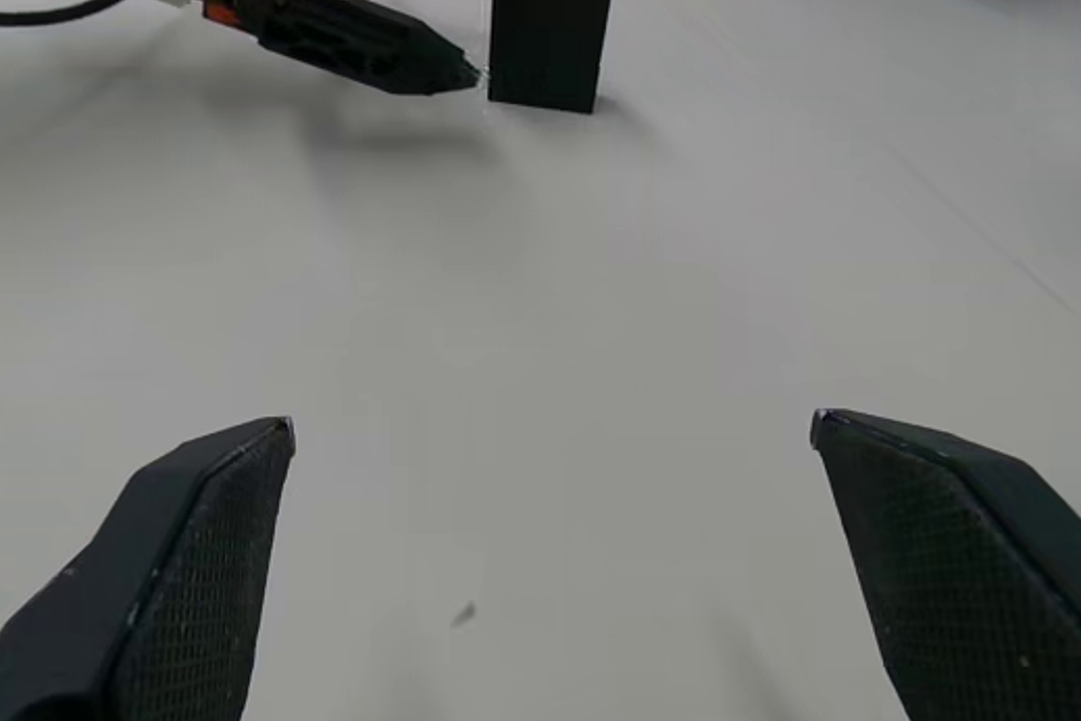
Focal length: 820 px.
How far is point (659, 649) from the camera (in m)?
0.186
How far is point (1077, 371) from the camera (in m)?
0.251
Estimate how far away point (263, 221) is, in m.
0.285
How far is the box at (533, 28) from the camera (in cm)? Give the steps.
Physical size ≈ 4.2 cm
Opposite edges: (493, 23), (602, 37)
Size in pixels = sqrt((602 - 493)^2 + (37 - 23)^2) = 110 px
Depth = focal length * physical size / size in pixels = 820 * 4.2 / 110 = 31.3 cm
